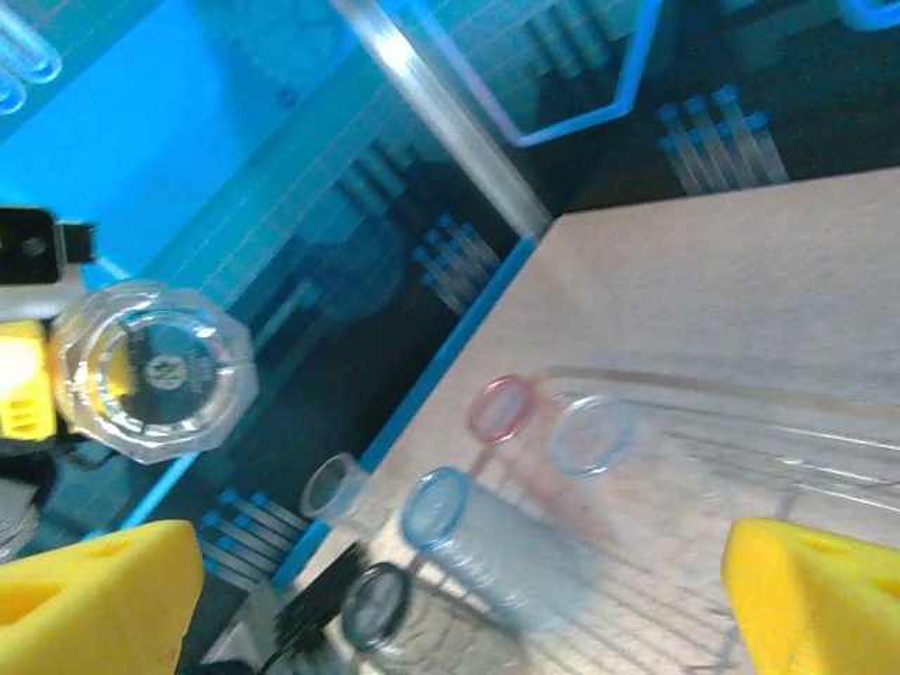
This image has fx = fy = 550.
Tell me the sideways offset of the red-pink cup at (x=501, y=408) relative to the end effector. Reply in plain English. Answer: The side-to-side move that centers the gripper on the red-pink cup at (x=501, y=408) is 4 cm right.
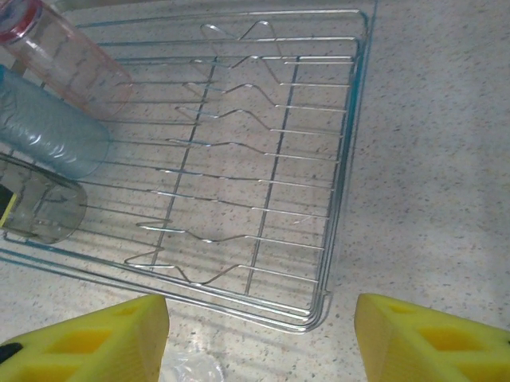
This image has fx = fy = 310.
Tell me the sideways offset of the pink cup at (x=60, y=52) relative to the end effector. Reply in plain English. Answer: The side-to-side move that centers the gripper on the pink cup at (x=60, y=52) is 22 cm left.
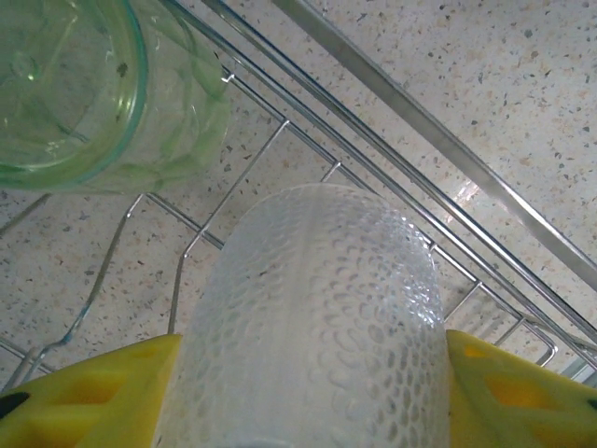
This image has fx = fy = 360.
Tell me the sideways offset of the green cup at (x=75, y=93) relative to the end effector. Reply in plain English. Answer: The side-to-side move that centers the gripper on the green cup at (x=75, y=93) is 5 cm left.
